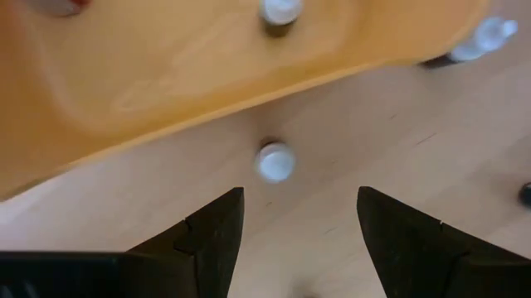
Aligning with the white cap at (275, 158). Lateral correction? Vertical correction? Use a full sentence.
You point straight at the white cap at (275, 158) after moving 0.007 metres left and 0.010 metres up.

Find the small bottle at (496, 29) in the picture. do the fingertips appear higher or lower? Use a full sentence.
The fingertips are lower in the picture.

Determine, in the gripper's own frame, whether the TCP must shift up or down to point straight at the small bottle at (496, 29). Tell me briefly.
You'd move up.

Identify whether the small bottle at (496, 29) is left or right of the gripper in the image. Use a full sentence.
With respect to the fingers, the small bottle at (496, 29) is located on the right.

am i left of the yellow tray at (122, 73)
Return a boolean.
False

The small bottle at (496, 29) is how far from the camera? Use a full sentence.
The picture puts the small bottle at (496, 29) at a depth of 0.120 metres.

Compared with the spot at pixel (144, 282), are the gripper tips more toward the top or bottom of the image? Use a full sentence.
The gripper tips are nearer the top of the image than the spot at pixel (144, 282).

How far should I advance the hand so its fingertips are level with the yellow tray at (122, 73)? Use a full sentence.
The approach depth from the fingertips to the yellow tray at (122, 73) is about 0.052 metres.

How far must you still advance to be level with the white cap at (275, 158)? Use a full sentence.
The white cap at (275, 158) lies ahead of the gripper tips, along the gripper axis, by 0.019 metres.

